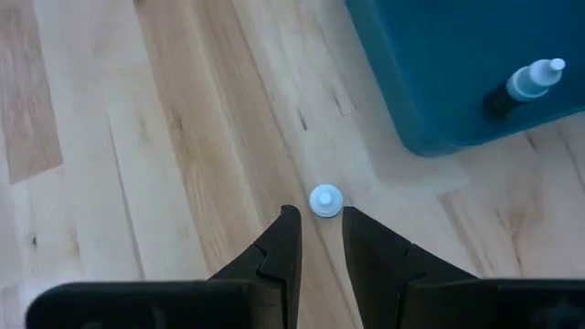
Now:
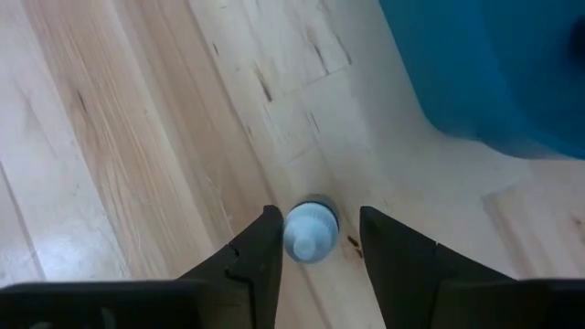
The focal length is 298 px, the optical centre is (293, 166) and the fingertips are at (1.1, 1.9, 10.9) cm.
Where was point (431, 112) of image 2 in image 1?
[405, 139]
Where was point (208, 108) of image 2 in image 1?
[265, 132]
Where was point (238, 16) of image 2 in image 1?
[288, 79]
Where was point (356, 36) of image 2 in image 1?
[360, 93]
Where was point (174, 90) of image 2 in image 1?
[243, 119]
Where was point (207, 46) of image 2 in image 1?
[267, 94]
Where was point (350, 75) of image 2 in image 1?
[356, 116]
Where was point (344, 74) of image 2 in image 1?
[352, 115]
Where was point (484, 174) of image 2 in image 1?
[439, 179]
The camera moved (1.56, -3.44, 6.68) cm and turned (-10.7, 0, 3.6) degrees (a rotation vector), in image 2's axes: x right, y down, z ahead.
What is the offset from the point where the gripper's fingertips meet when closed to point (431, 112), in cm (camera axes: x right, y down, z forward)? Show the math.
Match in image 1: (405, 139)
Lens distortion: small
Corrected for the turn = (405, 139) rotated by (10.7, 0, -3.6) degrees = (405, 74)
Shift in y = 74 - 112 = -38 px
Pixels from centre = 74 - 166 = -92 px
Depth = (focal length · move down - pixels from centre · move ahead) / shift = (298 · (-3.44) - (-92) · 6.68) / (-38) = (-1025.12 - (-614.56)) / (-38) = -410.56 / (-38) = 10.8 cm
Right of the camera = (x - centre x) · depth / focal length = (431 - 293) · 10.8 / 298 = 5.0 cm
Down from the camera = (y - centre y) · depth / focal length = (112 - 166) · 10.8 / 298 = -2.0 cm
Offset = (right, down, depth) - fingertips = (5.0, -2.0, 10.8) - (1.1, 1.9, 10.9) = (3.9, -3.9, -0.1) cm
If I closed now, would that point be between the fingertips? no
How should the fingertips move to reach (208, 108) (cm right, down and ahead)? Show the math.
Match in image 1: (265, 132)
Lens distortion: small
Corrected for the turn = (265, 132) rotated by (10.7, 0, -3.6) degrees = (260, 76)
Shift in x = 260 - 208 = 52 px
Pixels from centre = 260 - 293 = -33 px
Depth = (focal length · move right - pixels from centre · move ahead) / shift = (298 · 1.56 - (-33) · 6.68) / 52 = (464.88 - (-220.44)) / 52 = 685.32 / 52 = 13.2 cm
Right of the camera = (x - centre x) · depth / focal length = (208 - 293) · 13.2 / 298 = -3.8 cm
Down from the camera = (y - centre y) · depth / focal length = (108 - 166) · 13.2 / 298 = -2.6 cm
Offset = (right, down, depth) - fingertips = (-3.8, -2.6, 13.2) - (1.1, 1.9, 10.9) = (-4.9, -4.5, 2.3) cm
If I closed now, would that point be between the fingertips? no
